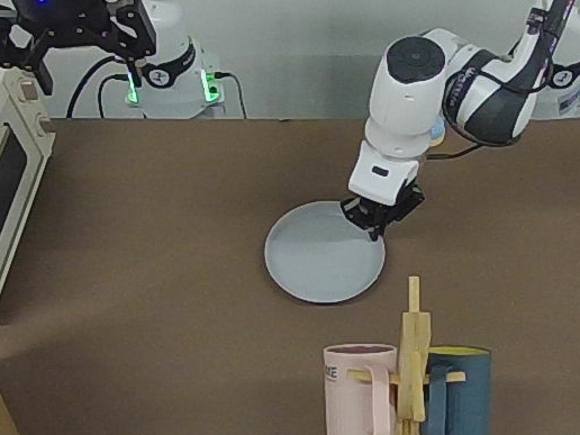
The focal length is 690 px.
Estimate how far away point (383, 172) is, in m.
0.884
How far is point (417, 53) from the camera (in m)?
0.801
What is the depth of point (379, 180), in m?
0.881
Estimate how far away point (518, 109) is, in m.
0.841
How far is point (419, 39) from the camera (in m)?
0.811
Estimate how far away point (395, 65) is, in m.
0.795
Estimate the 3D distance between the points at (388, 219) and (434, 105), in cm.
26.3
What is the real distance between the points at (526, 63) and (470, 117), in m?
0.092
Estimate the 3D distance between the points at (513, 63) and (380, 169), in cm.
20.9
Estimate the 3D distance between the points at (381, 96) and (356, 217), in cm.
23.5
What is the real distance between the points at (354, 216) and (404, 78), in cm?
26.8
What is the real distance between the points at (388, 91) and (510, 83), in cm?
15.4
